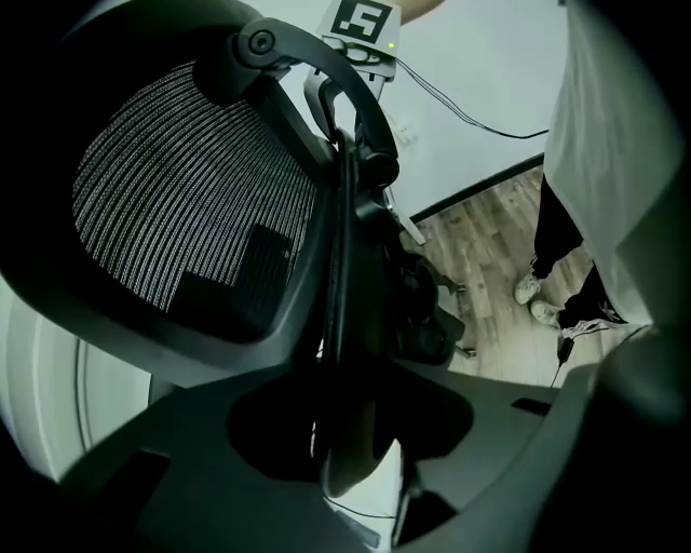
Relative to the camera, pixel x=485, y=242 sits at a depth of 69.5 cm.
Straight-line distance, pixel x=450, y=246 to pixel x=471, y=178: 42.0 cm.
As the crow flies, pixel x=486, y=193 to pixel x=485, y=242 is 31.1 cm.
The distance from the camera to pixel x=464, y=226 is 79.2 cm.
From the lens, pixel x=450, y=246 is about 83.6 cm away.
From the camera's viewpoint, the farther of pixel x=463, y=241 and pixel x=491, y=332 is pixel x=463, y=241.
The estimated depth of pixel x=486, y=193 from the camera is 71.1 cm.
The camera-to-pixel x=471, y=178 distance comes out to 70.9 cm.
